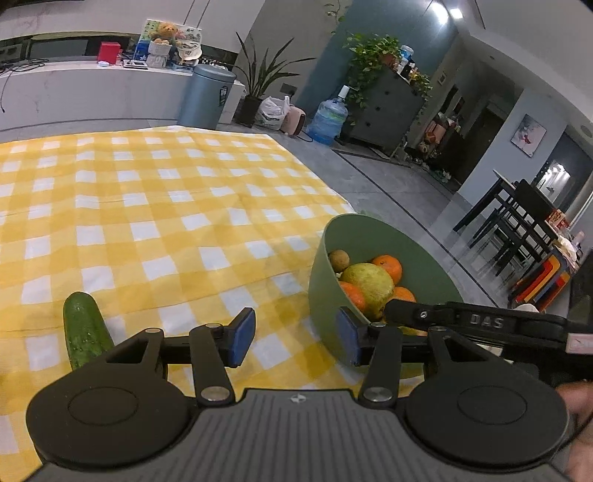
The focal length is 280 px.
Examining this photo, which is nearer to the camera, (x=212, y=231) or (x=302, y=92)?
(x=212, y=231)

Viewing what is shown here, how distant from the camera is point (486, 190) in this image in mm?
3495

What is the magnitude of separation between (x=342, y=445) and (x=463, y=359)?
55 millimetres

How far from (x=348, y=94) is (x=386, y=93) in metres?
0.463

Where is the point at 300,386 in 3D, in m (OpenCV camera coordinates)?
(0.002, 0.118, 0.215)

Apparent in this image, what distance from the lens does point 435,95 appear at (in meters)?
3.510

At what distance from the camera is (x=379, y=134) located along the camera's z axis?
9.570 ft

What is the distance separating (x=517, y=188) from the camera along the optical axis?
73.24 inches

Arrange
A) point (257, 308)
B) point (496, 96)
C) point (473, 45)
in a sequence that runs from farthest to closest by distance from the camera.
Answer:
1. point (496, 96)
2. point (473, 45)
3. point (257, 308)

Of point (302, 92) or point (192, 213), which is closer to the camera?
point (192, 213)

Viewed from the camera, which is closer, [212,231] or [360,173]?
[212,231]

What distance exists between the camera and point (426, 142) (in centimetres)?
439.1

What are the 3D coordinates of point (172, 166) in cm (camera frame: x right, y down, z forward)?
(-18.7, -12.1, 37.0)

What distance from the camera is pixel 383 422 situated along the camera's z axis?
49 millimetres

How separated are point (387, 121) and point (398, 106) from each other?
0.232m

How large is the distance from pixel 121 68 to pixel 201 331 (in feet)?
5.302

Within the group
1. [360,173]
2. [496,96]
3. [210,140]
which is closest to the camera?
[210,140]

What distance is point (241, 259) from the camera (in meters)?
0.296

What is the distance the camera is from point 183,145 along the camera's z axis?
426mm

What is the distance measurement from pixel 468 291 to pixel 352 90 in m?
2.032

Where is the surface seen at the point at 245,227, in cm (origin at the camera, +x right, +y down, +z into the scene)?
(-6.5, -2.5, 34.1)

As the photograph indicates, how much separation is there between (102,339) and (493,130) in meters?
6.302

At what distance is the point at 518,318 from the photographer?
4.78 inches
